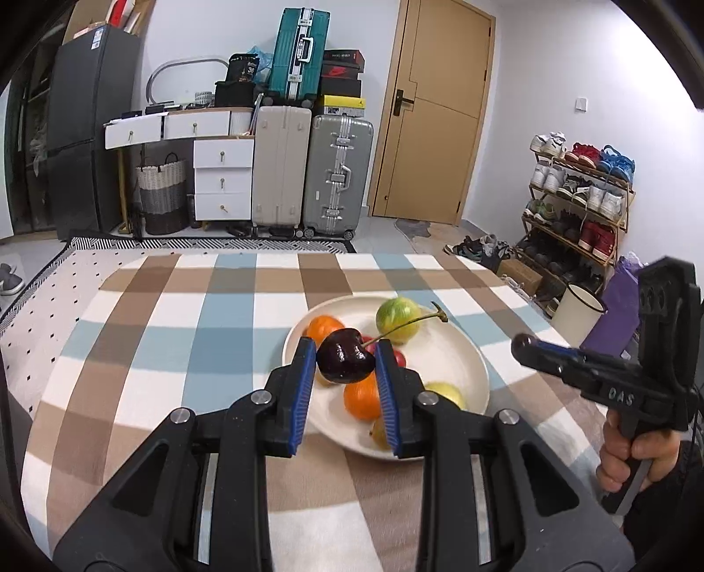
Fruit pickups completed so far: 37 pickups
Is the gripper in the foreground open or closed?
Partly open

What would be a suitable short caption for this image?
A gripper handles fruit over a table in a lived-in room.

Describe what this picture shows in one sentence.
A black gripper with blue inner pads has a dark cherry between its jaws above a plate of fruit on a checked tablecloth, with suitcases, a door and a shoe rack in the room behind.

The spot at column 328, row 131 — depth? I need it in meters. Format: JSON
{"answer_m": 1.482}

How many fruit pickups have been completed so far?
So far, 37 pickups have been completed.

